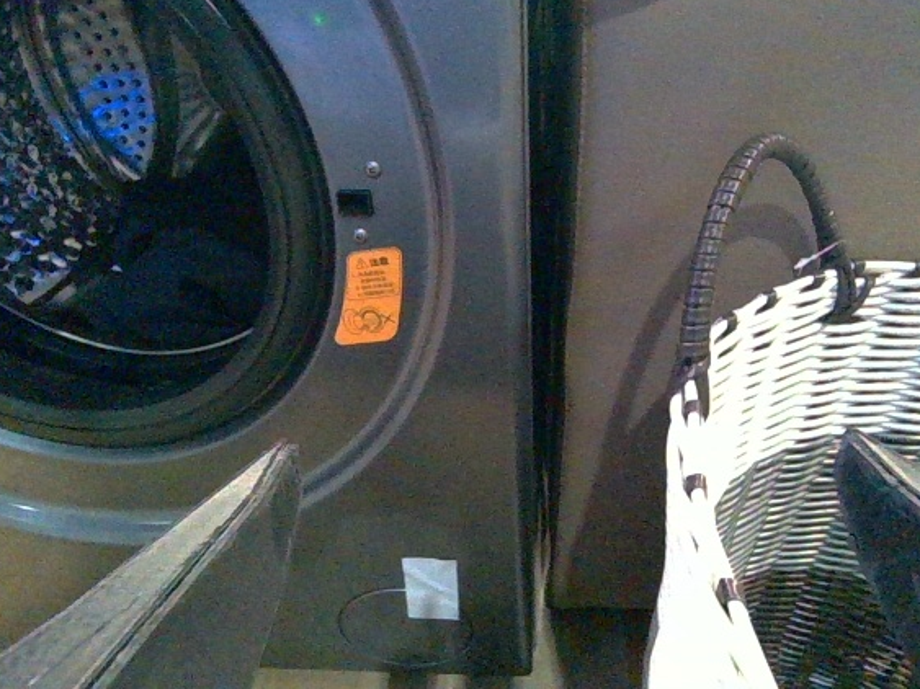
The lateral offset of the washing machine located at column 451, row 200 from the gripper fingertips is 32 mm to the left.
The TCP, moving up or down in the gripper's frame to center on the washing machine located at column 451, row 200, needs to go 47 mm down.
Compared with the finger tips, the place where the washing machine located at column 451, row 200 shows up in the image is higher.
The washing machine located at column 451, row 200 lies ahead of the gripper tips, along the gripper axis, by 229 mm.
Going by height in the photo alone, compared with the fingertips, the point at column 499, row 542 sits lower.
